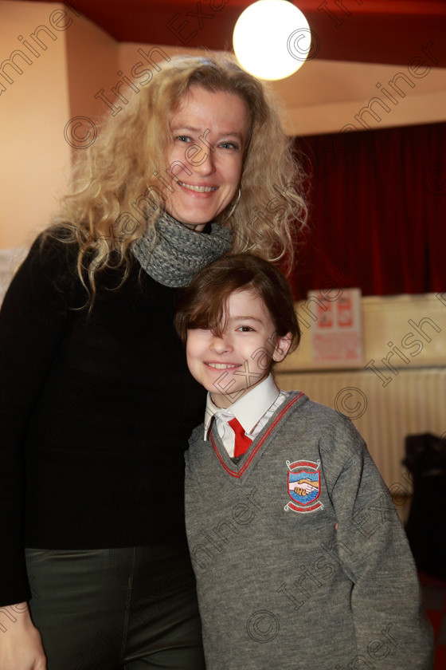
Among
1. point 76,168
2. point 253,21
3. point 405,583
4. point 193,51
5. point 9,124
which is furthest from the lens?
point 193,51

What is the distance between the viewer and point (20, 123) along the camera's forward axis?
3.42m

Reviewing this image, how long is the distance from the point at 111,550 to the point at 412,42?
3.33 metres

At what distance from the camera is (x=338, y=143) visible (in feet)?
14.5

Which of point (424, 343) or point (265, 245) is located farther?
point (424, 343)

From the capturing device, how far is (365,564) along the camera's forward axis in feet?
3.67

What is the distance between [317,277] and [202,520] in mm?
3501

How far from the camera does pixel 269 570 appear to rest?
115cm

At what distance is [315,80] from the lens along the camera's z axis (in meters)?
4.36

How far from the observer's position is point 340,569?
3.78ft

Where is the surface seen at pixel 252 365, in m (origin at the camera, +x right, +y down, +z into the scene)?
(0.06, 0.06, 1.28)

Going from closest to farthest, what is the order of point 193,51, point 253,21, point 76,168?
point 76,168
point 253,21
point 193,51

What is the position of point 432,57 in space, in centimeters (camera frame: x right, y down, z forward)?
(124, -164, 370)

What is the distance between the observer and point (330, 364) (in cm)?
467

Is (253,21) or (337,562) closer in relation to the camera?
(337,562)

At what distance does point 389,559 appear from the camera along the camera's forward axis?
3.64ft

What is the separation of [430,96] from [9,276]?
11.5ft

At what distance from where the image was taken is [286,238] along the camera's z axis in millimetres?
1686

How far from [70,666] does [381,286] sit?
3.78m

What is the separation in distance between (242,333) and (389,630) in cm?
61

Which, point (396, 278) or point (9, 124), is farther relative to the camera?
point (396, 278)

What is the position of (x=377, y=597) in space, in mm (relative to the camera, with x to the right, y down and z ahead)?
(271, 458, 1094)

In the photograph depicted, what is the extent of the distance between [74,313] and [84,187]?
1.12 feet
